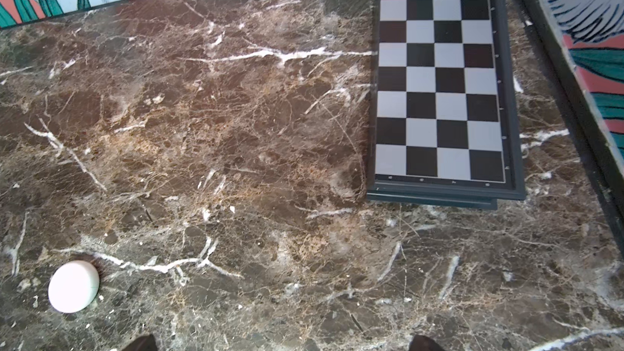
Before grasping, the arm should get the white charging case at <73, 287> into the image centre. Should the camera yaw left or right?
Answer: Left
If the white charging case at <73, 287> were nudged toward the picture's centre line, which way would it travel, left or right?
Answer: Right
